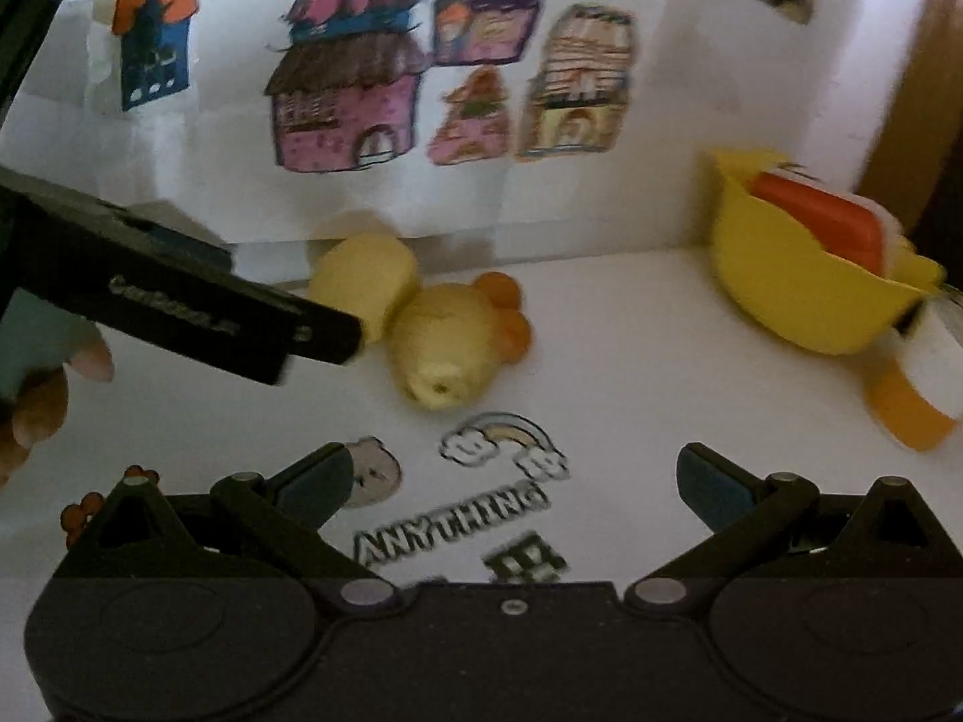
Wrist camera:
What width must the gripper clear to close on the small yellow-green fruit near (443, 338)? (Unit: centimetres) 4.9 cm.
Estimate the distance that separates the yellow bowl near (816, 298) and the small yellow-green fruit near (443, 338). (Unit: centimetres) 24.8 cm.
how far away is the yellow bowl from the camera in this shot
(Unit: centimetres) 29.4 cm.
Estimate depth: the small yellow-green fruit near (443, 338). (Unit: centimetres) 21.2 cm.
